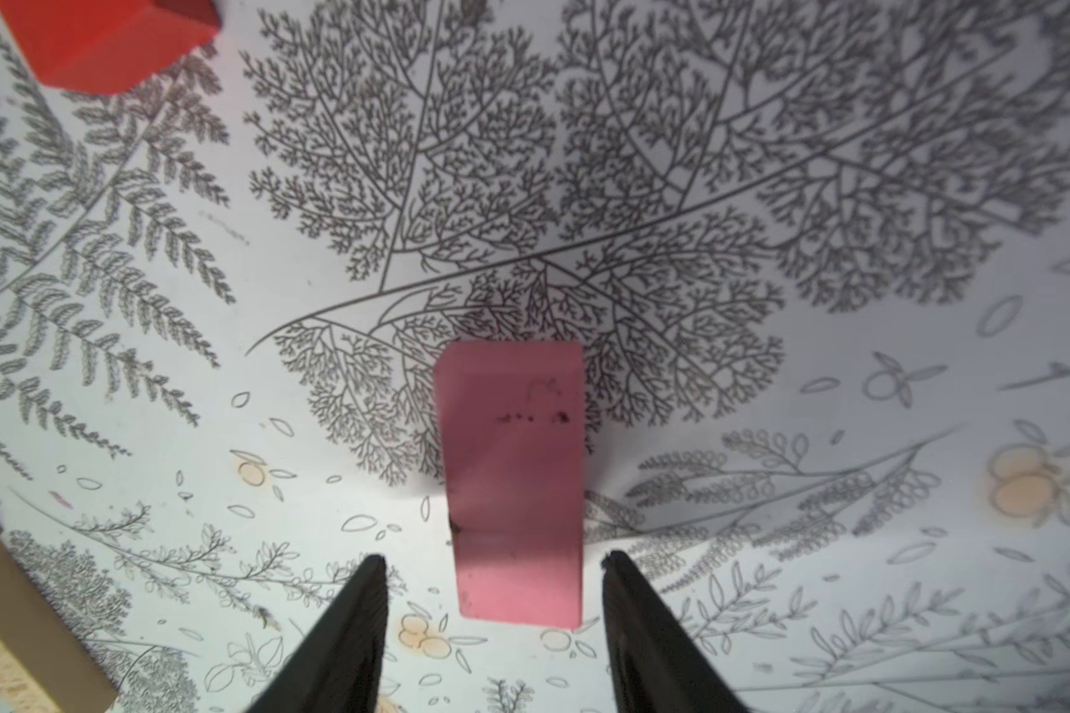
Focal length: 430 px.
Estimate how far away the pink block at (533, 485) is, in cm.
8.5
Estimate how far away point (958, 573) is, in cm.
9.5
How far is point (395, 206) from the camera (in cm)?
8.9
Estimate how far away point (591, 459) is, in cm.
10.1
